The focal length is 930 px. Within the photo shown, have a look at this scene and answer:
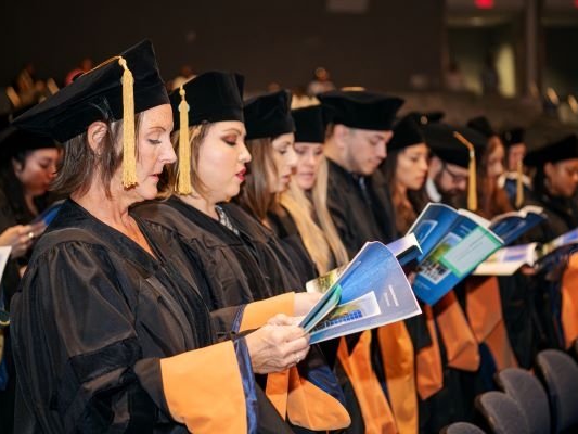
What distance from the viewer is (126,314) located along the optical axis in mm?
2493

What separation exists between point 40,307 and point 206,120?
50.6 inches

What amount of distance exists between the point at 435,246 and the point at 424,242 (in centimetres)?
20

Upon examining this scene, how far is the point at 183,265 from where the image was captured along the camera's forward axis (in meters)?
3.08

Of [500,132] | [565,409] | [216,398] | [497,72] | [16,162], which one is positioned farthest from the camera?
[497,72]

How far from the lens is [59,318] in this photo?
7.96 feet

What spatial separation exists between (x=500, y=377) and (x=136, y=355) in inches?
75.9

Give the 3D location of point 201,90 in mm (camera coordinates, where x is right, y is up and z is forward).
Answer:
(-338, 487, 3587)

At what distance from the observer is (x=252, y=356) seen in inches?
100

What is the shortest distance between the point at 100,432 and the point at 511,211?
4971mm

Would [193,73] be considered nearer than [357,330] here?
No

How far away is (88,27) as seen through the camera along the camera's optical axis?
18462mm

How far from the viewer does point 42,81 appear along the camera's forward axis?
17.6 m

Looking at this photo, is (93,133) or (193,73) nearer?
(93,133)

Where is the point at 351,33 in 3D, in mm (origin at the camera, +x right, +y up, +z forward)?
(1381, 4037, 20456)

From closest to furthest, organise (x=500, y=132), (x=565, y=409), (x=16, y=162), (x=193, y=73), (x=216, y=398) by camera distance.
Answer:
(x=216, y=398) → (x=565, y=409) → (x=16, y=162) → (x=500, y=132) → (x=193, y=73)

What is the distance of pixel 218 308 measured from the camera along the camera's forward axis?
10.9 ft

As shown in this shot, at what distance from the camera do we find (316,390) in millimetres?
3342

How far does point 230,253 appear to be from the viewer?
3.51 m

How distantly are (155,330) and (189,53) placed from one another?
1707cm

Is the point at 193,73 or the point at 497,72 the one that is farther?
the point at 497,72

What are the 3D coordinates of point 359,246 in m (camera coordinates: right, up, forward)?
(0.38, -0.16, 5.08)

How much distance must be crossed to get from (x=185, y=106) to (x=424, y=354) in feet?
8.78
